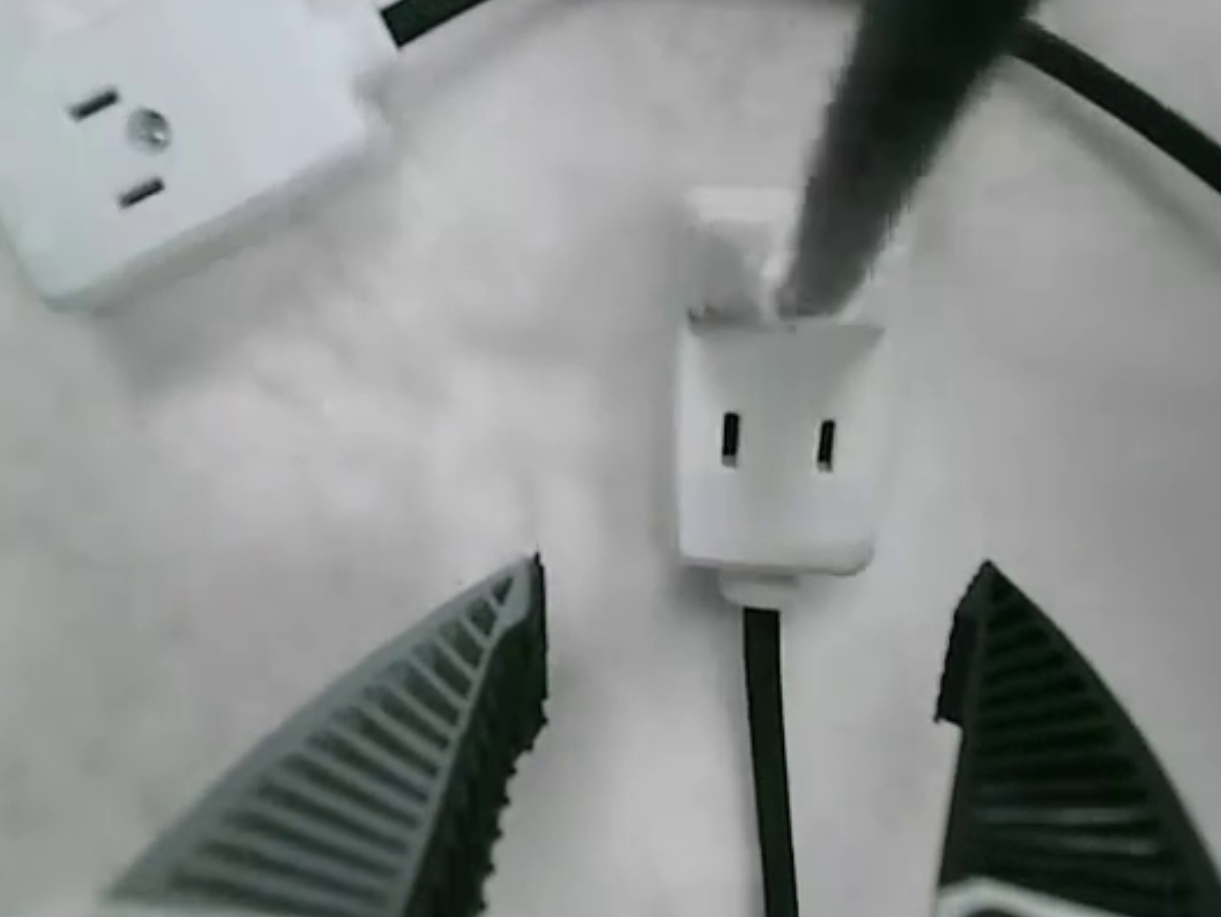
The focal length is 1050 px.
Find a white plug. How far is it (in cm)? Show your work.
Location: (175, 121)
Edges: (130, 6), (241, 221)
Size in pixels = √((241 - 130)² + (221 - 6)²) = 242 px
Real size ≈ 3.0 cm
Depth = focal length · real size / size in pixels = 1050 · 3.0 / 242 = 13.0 cm
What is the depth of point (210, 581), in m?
0.169
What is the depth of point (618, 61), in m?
0.146
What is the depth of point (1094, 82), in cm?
13.5
